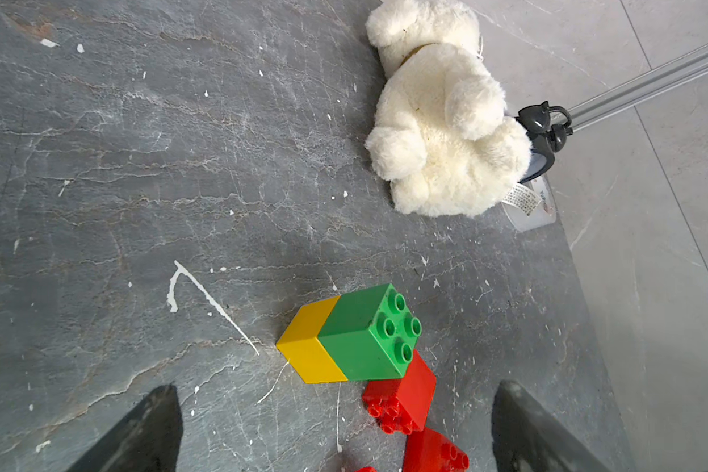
### Could a parallel gripper set to 2.8 cm close around the green brick at (x=369, y=333)? Write 1 for yes and 0 for no.
0

### Of the two, the green brick at (x=369, y=333) and the white plush toy at (x=448, y=148), which is closest to the camera?
The green brick.

### Roughly how long would you say the white plush toy at (x=448, y=148) is? I need it in centimetres.
Estimated 22.6 cm.

### What would you say the width of the white plush toy at (x=448, y=148) is? I need it in centimetres.
It measures about 10.5 cm.

